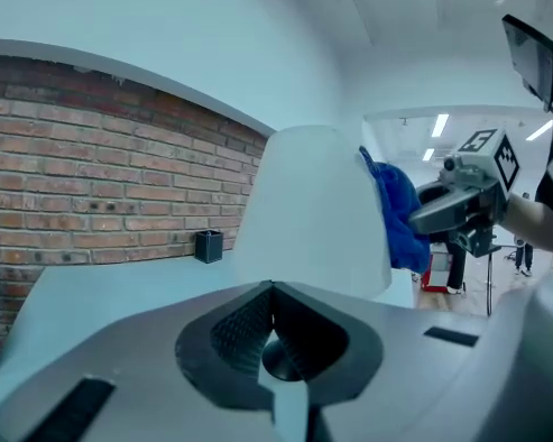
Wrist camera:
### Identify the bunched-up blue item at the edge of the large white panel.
It looks like a blue cloth.

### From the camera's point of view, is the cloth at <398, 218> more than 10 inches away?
No.

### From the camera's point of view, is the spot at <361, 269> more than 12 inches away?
No.

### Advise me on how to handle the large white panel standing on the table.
Keep it steady and press on it only gently so that it doesn't tip over.

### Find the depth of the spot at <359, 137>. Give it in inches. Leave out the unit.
65.1

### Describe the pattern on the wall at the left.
The wall has rows of reddish-brown bricks separated by lighter mortar lines.

